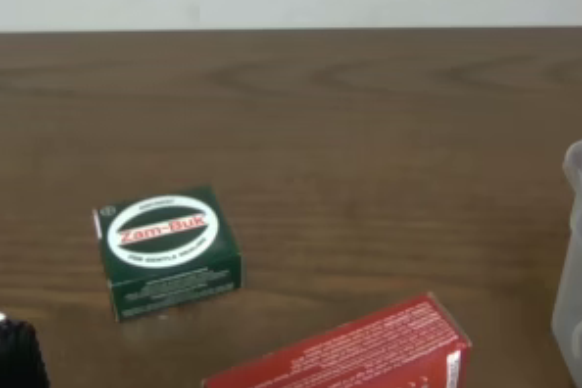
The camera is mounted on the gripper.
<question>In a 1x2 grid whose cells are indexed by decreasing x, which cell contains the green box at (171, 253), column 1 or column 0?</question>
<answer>column 1</answer>
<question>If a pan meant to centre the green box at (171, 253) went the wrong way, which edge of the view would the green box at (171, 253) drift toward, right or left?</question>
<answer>left</answer>
